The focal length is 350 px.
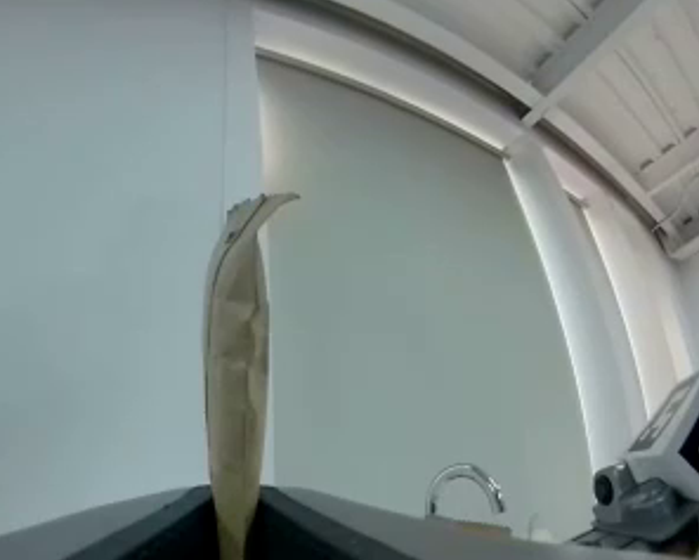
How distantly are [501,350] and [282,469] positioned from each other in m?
0.947

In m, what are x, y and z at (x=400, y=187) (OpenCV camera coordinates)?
(0.203, -0.356, 1.424)

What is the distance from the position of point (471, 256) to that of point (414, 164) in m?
0.460

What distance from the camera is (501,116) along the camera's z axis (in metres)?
2.055

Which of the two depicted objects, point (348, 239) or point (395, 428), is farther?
point (348, 239)

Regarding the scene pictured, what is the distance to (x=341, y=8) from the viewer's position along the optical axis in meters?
1.599

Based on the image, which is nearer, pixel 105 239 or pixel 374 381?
pixel 105 239

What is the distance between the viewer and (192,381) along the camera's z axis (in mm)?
484

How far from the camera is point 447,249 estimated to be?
1402mm

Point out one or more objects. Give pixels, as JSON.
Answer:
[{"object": "toothbrush wrapper", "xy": [239, 398]}]

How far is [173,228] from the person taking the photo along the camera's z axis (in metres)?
0.592

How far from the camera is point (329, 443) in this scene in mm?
779

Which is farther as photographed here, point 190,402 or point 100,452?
point 190,402

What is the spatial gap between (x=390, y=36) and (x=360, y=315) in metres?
1.620

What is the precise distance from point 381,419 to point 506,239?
3.927 ft

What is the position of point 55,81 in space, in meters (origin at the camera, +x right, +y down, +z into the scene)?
(-0.656, -0.508, 0.608)

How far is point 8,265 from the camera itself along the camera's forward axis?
395 millimetres

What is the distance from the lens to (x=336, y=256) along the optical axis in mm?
1058
